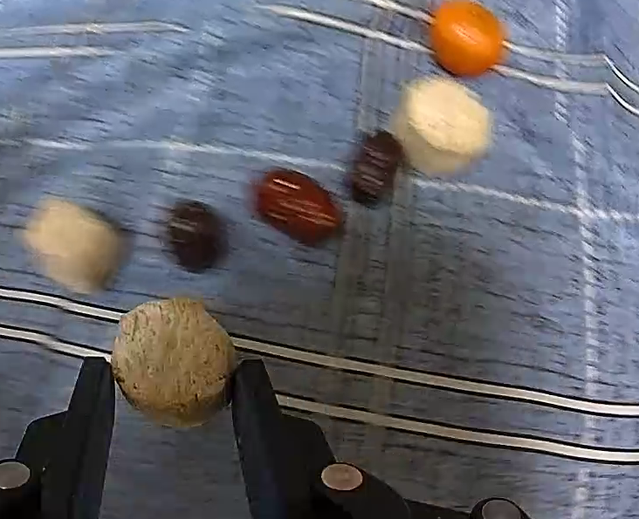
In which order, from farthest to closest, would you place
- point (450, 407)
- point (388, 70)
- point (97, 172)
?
point (388, 70)
point (97, 172)
point (450, 407)

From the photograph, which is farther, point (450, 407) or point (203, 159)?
point (203, 159)

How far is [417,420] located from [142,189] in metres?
0.126

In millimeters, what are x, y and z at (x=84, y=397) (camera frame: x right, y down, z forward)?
(-43, 27, 91)

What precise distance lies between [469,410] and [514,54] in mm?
153

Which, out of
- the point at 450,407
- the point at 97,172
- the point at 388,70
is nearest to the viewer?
the point at 450,407

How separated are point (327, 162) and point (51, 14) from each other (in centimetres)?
17.7

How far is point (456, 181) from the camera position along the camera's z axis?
0.193 m

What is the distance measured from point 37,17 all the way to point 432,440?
0.275 m

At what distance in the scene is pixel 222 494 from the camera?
0.475 feet

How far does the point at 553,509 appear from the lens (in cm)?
14.1

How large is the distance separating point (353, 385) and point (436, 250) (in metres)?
0.054

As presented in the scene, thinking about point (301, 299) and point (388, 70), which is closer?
point (301, 299)

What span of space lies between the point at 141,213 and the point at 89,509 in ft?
0.424

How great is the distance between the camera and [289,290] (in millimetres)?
174

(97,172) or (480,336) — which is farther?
(97,172)

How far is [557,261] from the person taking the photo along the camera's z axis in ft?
0.584

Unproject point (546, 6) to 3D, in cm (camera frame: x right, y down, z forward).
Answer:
(11.9, -11.7, 22.5)

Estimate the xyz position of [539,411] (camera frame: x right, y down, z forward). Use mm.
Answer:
(72, 47, 155)

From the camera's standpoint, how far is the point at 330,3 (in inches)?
8.72

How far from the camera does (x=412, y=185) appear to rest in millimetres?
192

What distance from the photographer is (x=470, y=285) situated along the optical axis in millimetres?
175

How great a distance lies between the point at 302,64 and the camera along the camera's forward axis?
8.49 inches
